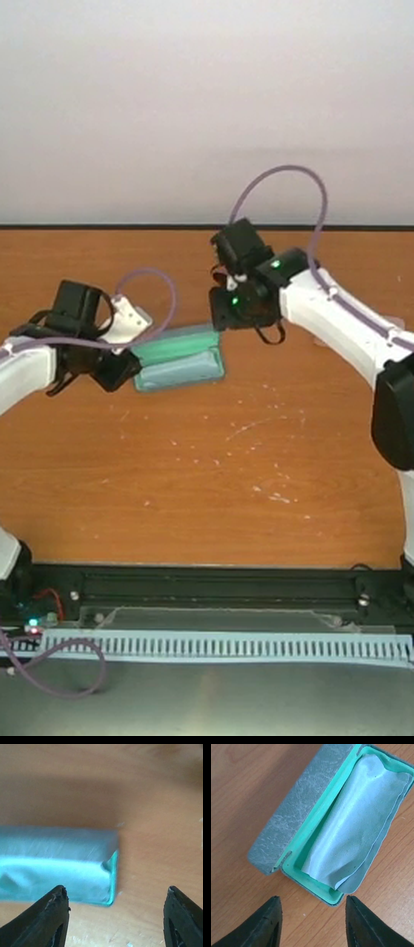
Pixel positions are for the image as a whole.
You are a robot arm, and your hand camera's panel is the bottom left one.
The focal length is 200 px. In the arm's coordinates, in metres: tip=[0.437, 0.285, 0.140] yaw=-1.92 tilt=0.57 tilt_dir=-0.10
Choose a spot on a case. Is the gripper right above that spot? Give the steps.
Case: at (44, 843)
Going straight down, the gripper lands at: (135, 863)
Error right in the picture ≈ -0.062 m
Error up in the picture ≈ 0.024 m
Picture right, in the arm's axes = (cos(yaw), sin(yaw)) = (cos(-1.92), sin(-1.92)) = (-0.342, -0.940)
Picture up, in the arm's axes = (-sin(yaw), cos(yaw)) = (0.940, -0.342)
Move = error right * picture right + error up * picture up = -0.062 * (-0.342, -0.940) + 0.024 * (0.940, -0.342) = (0.044, 0.050) m
New position = tip + move = (0.437, 0.285) + (0.044, 0.050) = (0.481, 0.335) m
Distance to move = sqrt(0.044^2 + 0.050^2) = 0.067 m
Lined up (within 0.02 m)? 0.067 >= 0.02, so no
